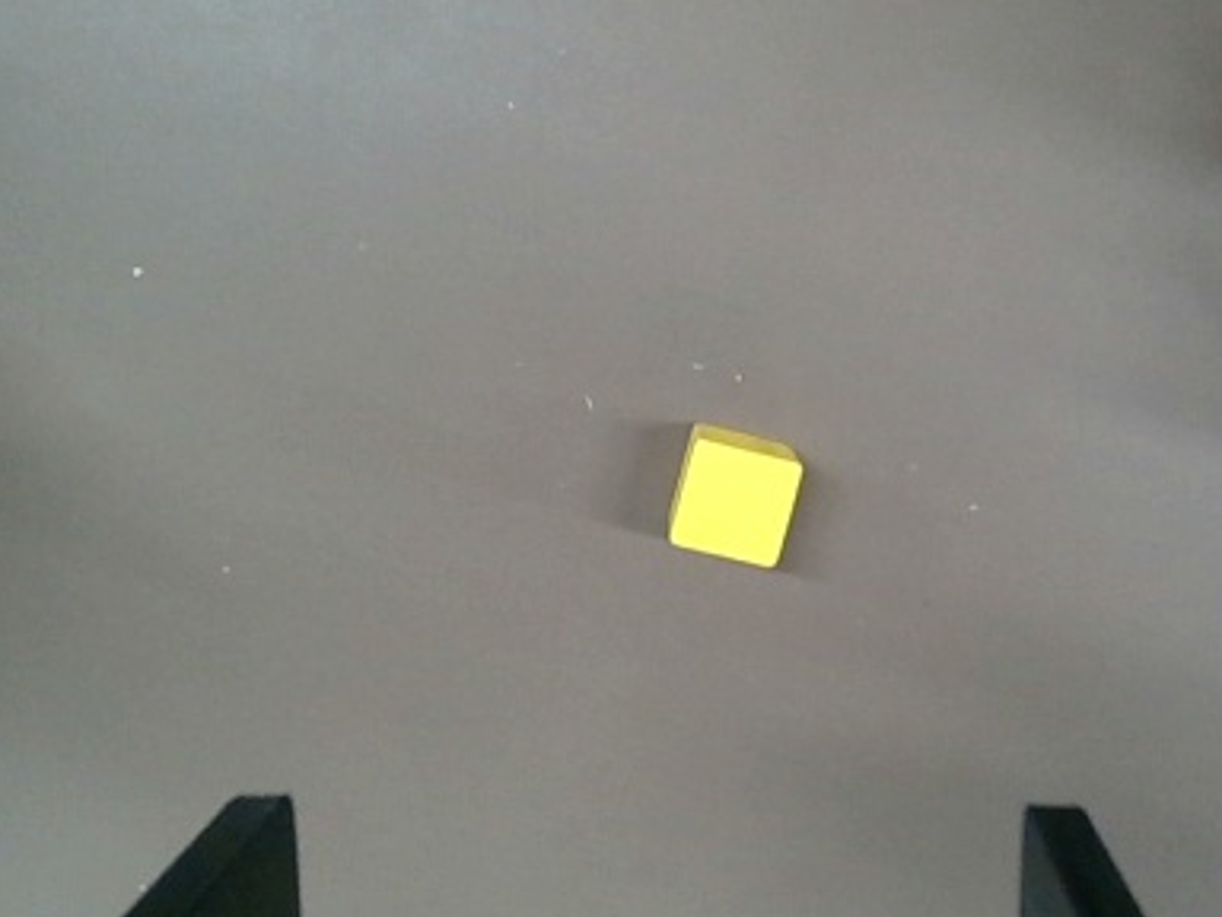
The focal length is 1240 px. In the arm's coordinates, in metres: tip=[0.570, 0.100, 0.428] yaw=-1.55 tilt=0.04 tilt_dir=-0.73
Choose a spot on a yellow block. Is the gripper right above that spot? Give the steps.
Yellow block: at (739, 479)
Where the gripper would land: (696, 447)
Error right in the image ≈ 0.020 m
Error up in the image ≈ -0.014 m
Image right, in the arm's axes = (cos(yaw), sin(yaw)) = (cos(-1.55), sin(-1.55)) = (0.021, -1.000)
Image up, in the arm's axes = (-sin(yaw), cos(yaw)) = (1.000, 0.021)
Move = error right × image right + error up × image up = 0.020 × (0.021, -1.000) + (-0.014) × (1.000, 0.021) = (-0.014, -0.020) m
New position = tip + move = (0.570, 0.100) + (-0.014, -0.020) = (0.556, 0.080) m
Length of the move = √((-0.014)² + (-0.020)²) = 0.024 m
Lined up (within 0.02 m)? 0.024 ≥ 0.02, so no
